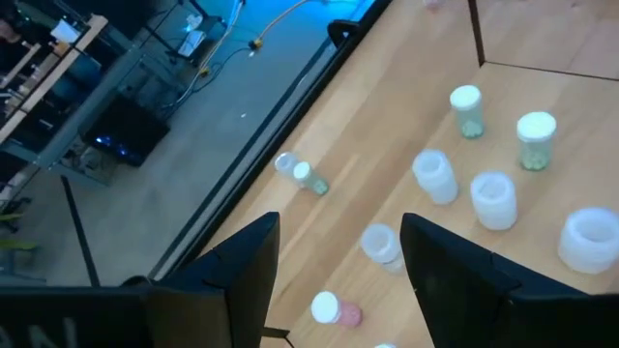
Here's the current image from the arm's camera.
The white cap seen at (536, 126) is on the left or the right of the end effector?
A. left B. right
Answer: B
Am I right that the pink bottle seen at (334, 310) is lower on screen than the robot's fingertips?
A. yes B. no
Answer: A
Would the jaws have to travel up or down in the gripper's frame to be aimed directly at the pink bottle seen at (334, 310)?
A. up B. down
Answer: B
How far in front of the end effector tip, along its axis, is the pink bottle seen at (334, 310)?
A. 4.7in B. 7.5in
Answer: A
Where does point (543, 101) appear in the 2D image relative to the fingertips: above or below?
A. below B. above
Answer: B
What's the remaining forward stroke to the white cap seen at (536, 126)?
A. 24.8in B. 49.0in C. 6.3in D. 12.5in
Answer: C
